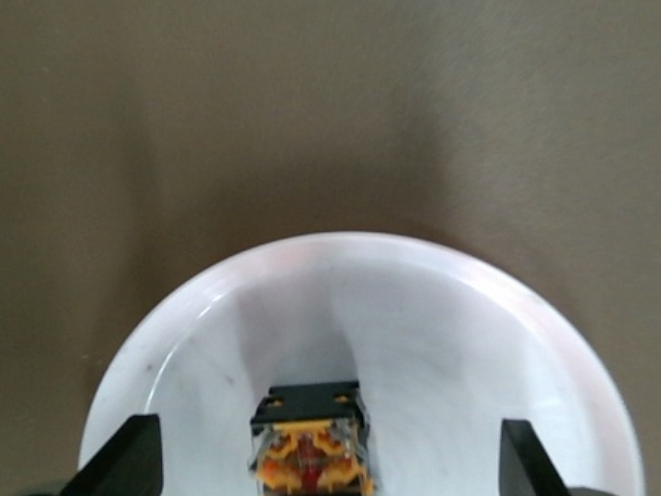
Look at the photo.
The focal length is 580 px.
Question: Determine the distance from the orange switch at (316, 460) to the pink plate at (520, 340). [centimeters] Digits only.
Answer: 7

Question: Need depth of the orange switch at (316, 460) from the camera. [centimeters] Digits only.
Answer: 18

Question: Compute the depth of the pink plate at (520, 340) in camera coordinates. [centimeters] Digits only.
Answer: 19

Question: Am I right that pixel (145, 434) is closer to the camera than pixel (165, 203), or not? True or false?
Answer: True.

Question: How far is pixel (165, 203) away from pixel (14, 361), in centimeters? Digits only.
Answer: 8

